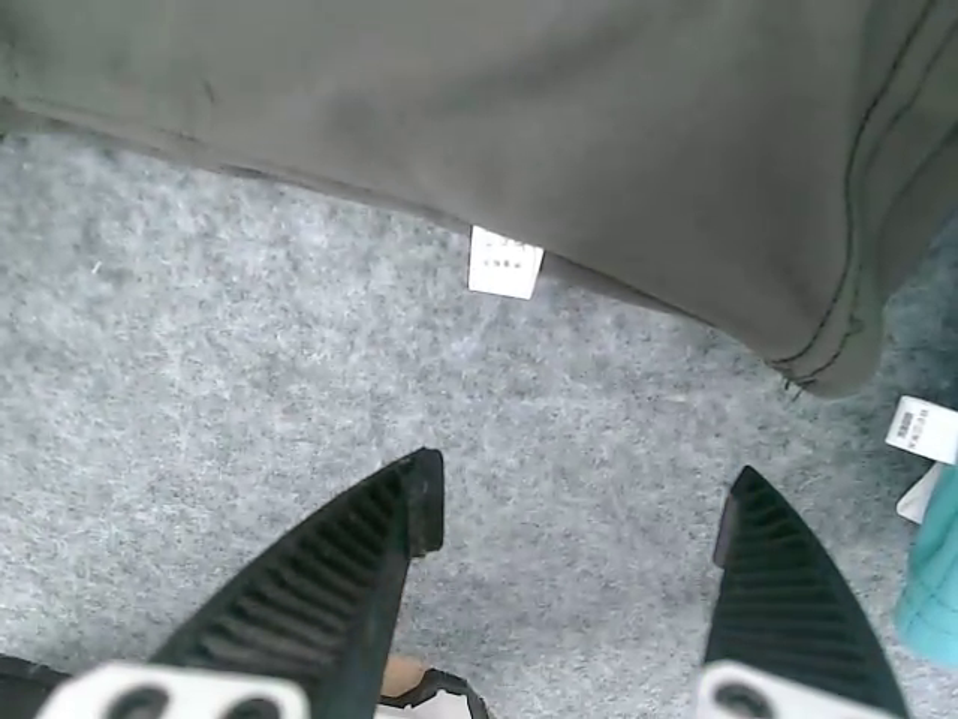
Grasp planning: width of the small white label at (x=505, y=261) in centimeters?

I'd say 1.6 centimetres.

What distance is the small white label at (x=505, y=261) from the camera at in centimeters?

It's about 15.2 centimetres away.

